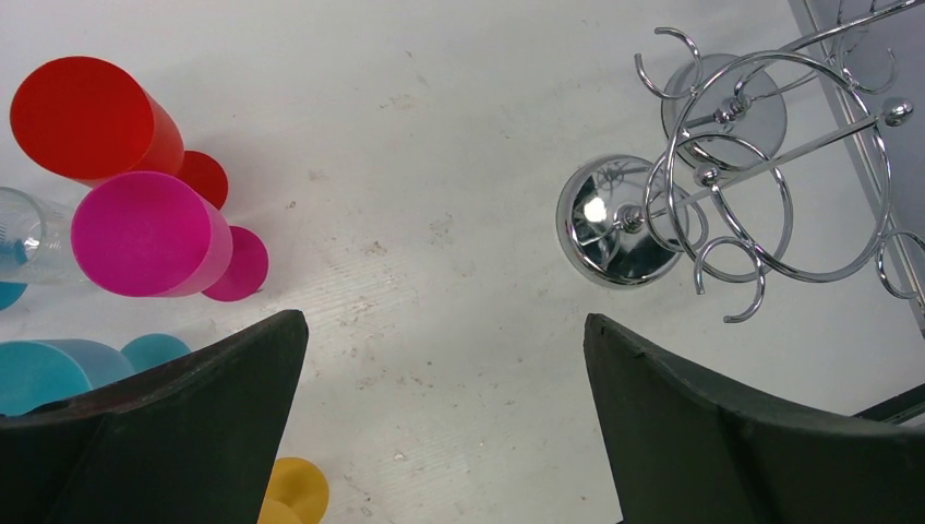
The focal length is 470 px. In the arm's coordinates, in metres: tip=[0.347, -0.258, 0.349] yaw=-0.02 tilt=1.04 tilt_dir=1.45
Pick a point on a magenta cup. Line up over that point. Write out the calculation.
Magenta cup: at (148, 231)
Where the gripper would land: (402, 330)
Error right in the image: about -0.173 m
Error up in the image: about 0.062 m
Image right, in the arm's axes = (cos(yaw), sin(yaw)) = (cos(-0.02), sin(-0.02)) = (1.000, -0.020)
Image up, in the arm's axes = (-sin(yaw), cos(yaw)) = (0.020, 1.000)
Move = error right * image right + error up * image up = -0.173 * (1.000, -0.020) + 0.062 * (0.020, 1.000) = (-0.172, 0.065) m
Goal = tip + move = (0.347, -0.258) + (-0.172, 0.065) = (0.175, -0.193) m
Length of the move = sqrt((-0.172)^2 + 0.065^2) = 0.184 m
Lined up already (within 0.02 m)? 0.184 >= 0.02, so no
